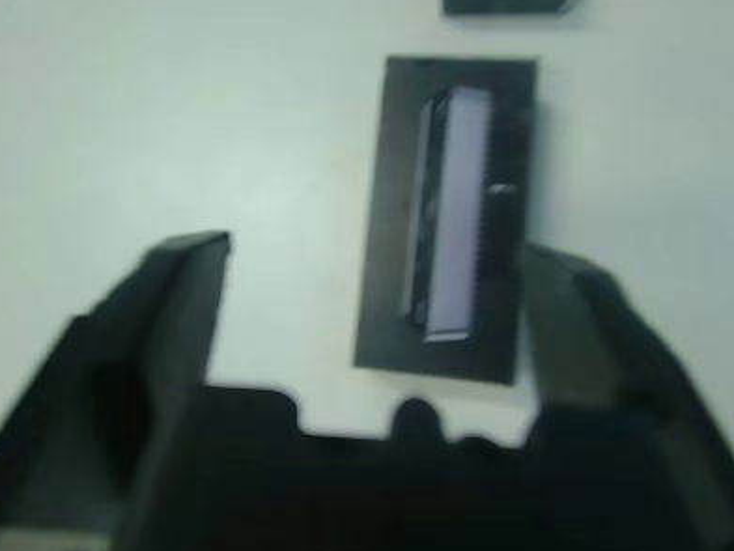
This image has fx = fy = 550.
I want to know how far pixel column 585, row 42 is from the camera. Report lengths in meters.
Looks like 0.21 meters.
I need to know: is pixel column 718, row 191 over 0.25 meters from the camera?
no
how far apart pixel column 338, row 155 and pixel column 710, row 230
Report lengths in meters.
I'd say 0.14 meters.
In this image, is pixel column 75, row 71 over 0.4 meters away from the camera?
no
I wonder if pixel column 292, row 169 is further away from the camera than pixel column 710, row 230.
yes
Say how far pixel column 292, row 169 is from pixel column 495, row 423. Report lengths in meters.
That's roughly 0.13 meters.
